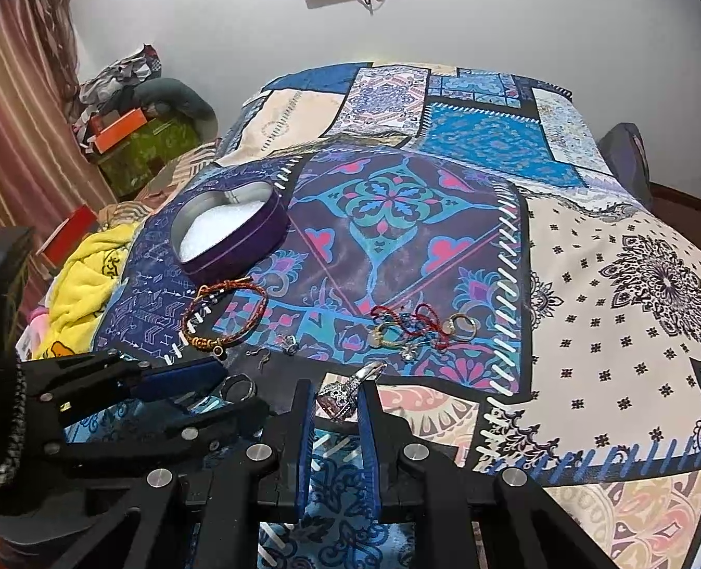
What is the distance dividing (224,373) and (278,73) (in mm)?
1568

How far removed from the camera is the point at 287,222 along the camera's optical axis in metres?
0.260

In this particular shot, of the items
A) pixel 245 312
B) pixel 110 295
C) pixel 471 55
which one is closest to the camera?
pixel 245 312

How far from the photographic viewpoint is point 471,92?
1.759ft

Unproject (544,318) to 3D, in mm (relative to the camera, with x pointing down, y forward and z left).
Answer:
(18, 172, -120)

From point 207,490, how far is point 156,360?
0.154 m

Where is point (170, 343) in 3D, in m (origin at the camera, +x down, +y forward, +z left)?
(0.039, 0.195, 0.124)

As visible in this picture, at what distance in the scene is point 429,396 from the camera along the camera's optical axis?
15.4cm

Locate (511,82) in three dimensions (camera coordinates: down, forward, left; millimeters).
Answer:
(-448, 539, -357)

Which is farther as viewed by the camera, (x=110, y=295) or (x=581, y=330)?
(x=110, y=295)

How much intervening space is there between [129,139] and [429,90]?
1399mm

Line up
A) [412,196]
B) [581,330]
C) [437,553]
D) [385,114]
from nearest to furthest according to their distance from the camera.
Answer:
1. [437,553]
2. [581,330]
3. [412,196]
4. [385,114]

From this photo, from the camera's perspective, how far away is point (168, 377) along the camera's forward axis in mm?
149

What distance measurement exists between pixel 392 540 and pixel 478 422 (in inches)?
2.78

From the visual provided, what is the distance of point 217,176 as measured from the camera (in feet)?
1.117

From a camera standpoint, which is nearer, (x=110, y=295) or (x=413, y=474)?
(x=413, y=474)

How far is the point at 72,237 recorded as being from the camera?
0.880 m

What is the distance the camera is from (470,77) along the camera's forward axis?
579mm

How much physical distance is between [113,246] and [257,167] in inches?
14.11

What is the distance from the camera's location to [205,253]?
21.0 centimetres

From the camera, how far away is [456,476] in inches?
2.55

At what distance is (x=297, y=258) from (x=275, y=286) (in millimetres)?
28
